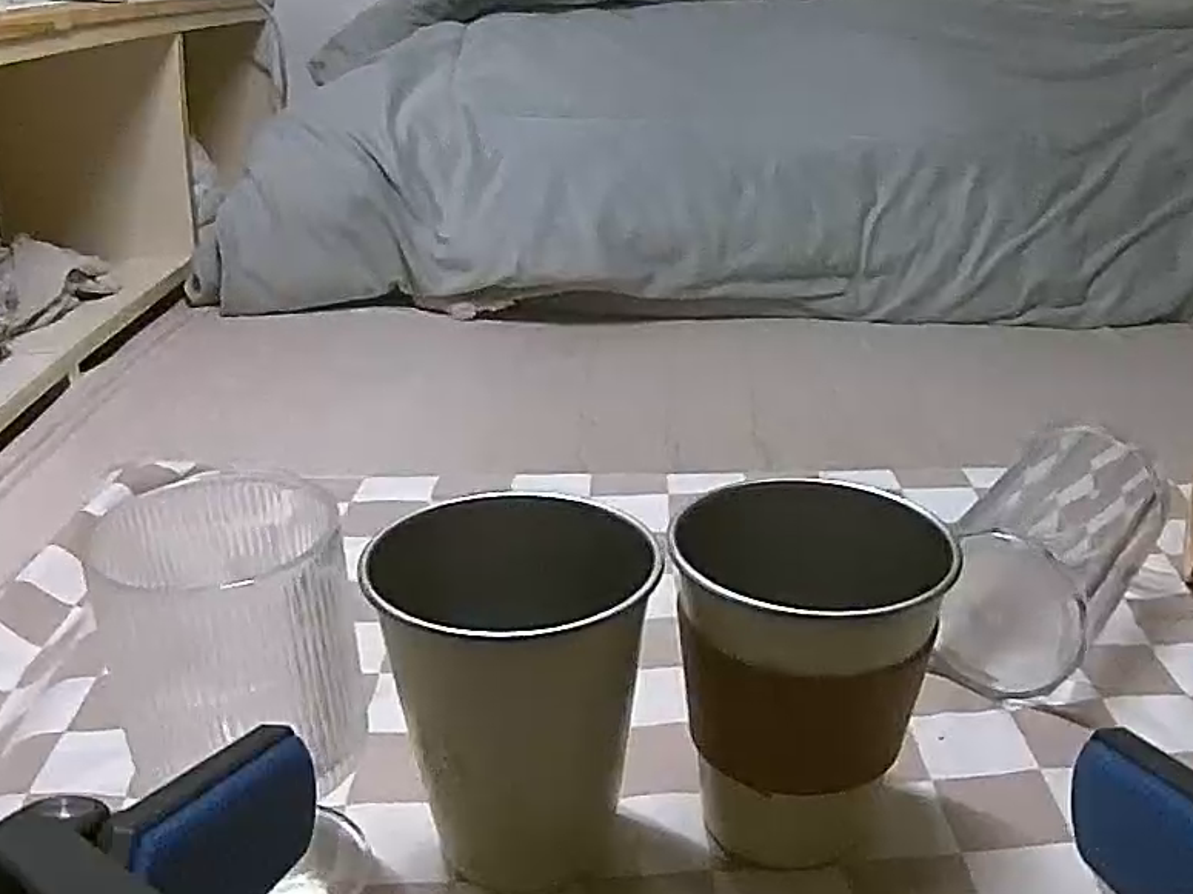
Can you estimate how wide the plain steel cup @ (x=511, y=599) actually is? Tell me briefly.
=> About 6.6 centimeters.
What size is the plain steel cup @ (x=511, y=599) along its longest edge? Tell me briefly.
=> Approximately 11.9 centimeters.
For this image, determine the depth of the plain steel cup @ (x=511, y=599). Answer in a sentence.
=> It's 35.2 centimeters away.
